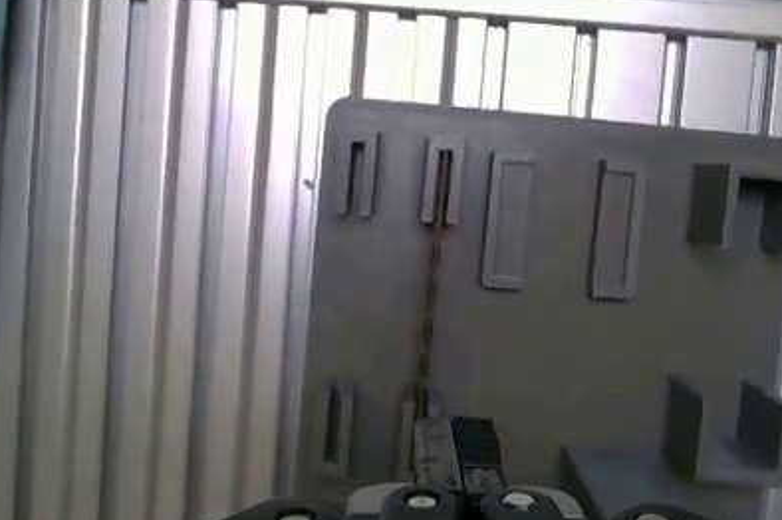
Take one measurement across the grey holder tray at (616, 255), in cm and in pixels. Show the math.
True size ≈ 20.6 cm
Edges: (313, 296), (779, 336)
Size in the image = sqrt((779 - 313)^2 + (336 - 296)^2) = 468 px
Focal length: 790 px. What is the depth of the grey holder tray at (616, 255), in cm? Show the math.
Depth = focal length * true size / size in the image = 790 * 20.6 / 468 = 34.8 cm
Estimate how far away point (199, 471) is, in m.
0.354
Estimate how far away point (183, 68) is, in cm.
34.8
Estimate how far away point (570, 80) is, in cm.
34.4
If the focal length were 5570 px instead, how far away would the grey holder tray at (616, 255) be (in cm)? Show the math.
Depth = focal length * true size / size in the image = 5570 * 20.6 / 468 = 245.2 cm
